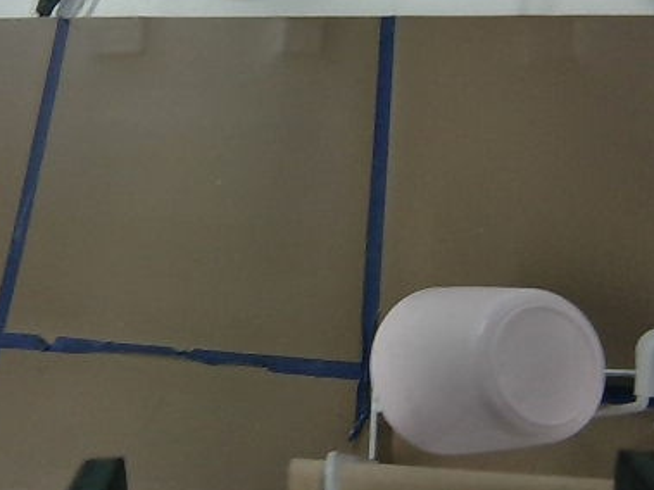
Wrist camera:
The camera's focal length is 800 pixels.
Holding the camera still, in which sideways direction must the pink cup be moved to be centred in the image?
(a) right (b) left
b

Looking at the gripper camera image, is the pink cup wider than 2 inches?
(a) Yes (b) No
a

